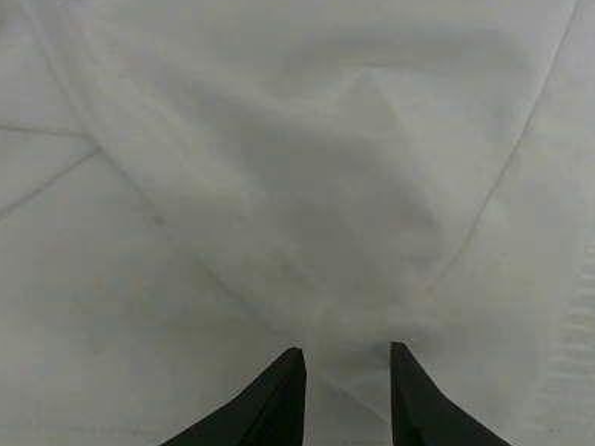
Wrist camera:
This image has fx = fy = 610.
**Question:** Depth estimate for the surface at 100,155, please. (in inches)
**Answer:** Roughly 6.4 in from the viewpoint.

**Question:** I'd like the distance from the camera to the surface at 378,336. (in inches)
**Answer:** 6.1 in or so.

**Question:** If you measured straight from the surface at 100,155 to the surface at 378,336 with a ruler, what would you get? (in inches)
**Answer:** roughly 3.4 in

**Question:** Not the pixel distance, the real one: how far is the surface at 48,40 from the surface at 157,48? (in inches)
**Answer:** My estimate is 1.1 in.

